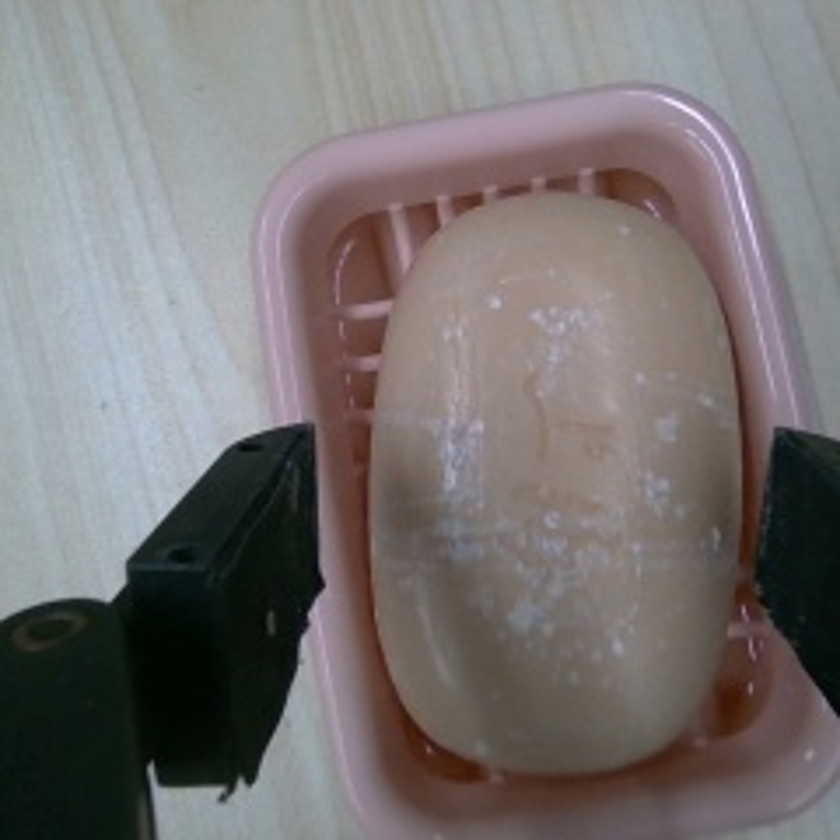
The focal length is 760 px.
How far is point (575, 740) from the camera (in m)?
0.112
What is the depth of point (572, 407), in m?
0.111
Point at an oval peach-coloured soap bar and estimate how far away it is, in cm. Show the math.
Position in the image: (554, 481)
Opposite edges: (554, 194), (554, 771)
Size in pixels = 771 - 194 = 577 px
True size: about 8.9 cm
Distance = focal length * true size / size in pixels = 760 * 8.9 / 577 = 11.7 cm
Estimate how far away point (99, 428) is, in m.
0.160
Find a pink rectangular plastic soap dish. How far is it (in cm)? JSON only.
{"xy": [628, 145], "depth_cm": 12.9}
